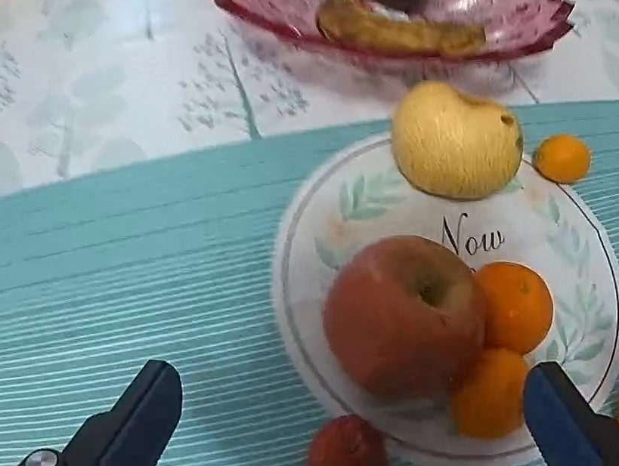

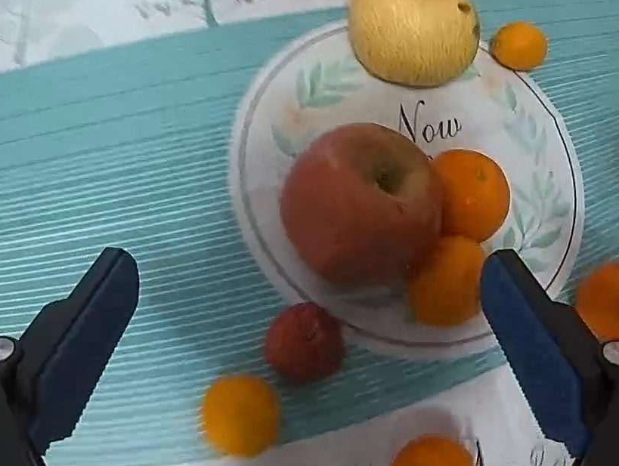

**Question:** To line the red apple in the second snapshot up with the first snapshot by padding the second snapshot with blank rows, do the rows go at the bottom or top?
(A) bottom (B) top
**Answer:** B

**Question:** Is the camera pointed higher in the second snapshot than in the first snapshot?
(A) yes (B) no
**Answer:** B

